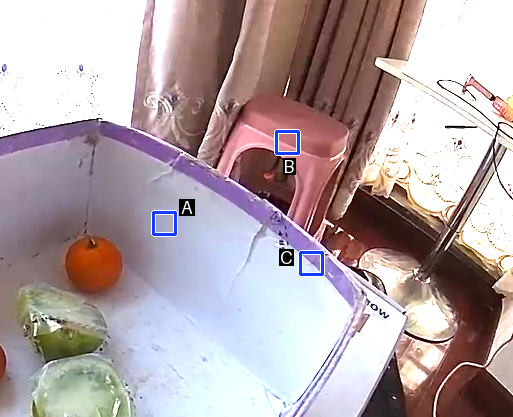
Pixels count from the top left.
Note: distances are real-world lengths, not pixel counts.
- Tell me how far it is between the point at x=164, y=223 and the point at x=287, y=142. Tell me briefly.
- About 32.2 inches, straight-line.
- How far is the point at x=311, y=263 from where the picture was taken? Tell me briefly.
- Maybe 10.4 inches.
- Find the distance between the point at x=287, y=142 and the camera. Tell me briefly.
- That's 43.7 inches.
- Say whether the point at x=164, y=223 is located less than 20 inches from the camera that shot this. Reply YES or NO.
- YES
